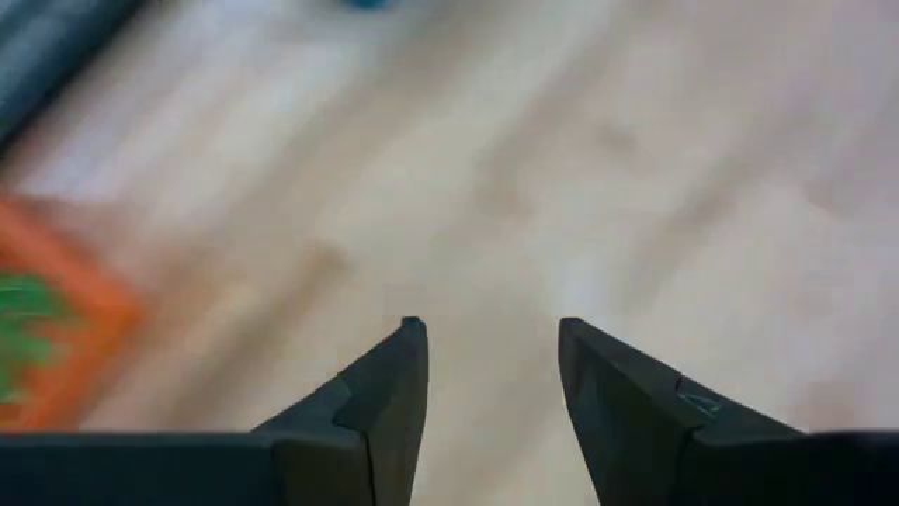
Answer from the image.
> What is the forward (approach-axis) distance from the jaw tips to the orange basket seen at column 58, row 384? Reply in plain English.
The orange basket seen at column 58, row 384 lies ahead of the gripper tips, along the gripper axis, by 4.4in.
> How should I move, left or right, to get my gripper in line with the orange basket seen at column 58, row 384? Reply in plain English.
Relative to the end effector, the orange basket seen at column 58, row 384 falls on the left.
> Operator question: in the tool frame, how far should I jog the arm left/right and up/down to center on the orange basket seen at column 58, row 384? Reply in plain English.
In the gripper's frame, pointing the fingers straight at the orange basket seen at column 58, row 384 calls for a shift of 8.9in left and 3.7in down.
